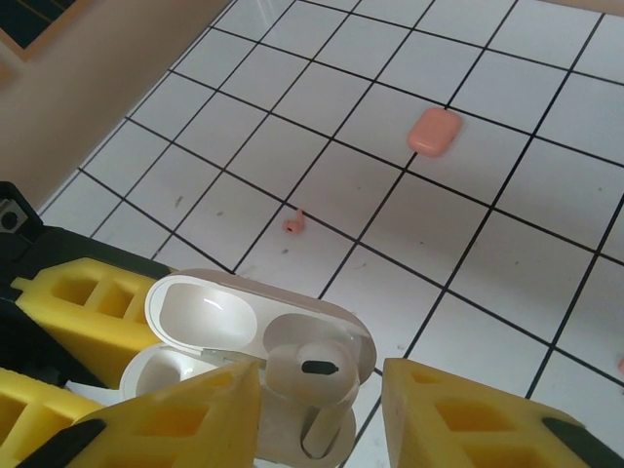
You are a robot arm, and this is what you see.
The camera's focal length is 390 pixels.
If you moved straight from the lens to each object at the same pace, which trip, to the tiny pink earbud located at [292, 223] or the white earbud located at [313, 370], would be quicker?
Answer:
the white earbud
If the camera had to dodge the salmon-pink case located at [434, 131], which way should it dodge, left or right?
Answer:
left
